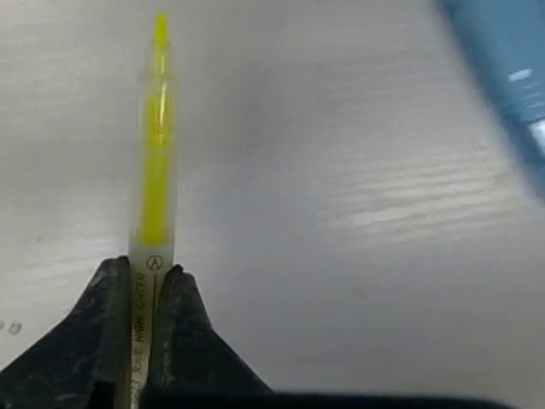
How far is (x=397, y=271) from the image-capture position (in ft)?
0.734

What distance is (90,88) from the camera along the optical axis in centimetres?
18.3

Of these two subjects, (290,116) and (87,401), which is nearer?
(87,401)

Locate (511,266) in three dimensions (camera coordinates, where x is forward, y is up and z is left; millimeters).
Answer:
(232, -20, -77)

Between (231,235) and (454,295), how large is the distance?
7.8cm

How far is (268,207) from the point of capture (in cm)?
20.7

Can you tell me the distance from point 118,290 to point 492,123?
137 mm

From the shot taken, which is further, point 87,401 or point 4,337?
point 4,337

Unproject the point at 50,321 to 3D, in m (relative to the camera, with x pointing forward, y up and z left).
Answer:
(0.204, -0.037, 0.069)

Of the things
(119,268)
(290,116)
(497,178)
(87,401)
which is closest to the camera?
(87,401)

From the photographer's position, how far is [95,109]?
185 millimetres

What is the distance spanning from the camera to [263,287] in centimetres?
21.6

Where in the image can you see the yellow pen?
[156,132]

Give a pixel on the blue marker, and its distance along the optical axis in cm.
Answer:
[523, 80], 19.7 cm

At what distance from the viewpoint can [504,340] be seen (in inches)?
9.52

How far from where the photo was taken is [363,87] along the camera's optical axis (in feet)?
0.657

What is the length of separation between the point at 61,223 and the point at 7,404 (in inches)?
5.11

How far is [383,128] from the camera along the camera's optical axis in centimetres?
20.6

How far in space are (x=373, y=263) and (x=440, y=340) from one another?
40 mm
